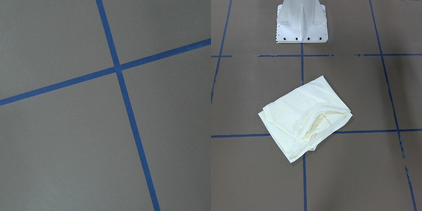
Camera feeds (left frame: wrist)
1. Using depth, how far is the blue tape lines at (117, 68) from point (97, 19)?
It comes to 9.0 centimeters.
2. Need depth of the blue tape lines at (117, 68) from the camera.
Maybe 34.6 centimeters.
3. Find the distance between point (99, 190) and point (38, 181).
Straight line: 11.0 centimeters.
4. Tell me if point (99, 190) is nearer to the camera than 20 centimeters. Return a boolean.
false
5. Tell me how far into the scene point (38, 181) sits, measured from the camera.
I'd say 36.4 centimeters.
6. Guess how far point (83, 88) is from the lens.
35.1 centimeters, roughly.
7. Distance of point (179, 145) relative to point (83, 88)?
18.8 centimeters
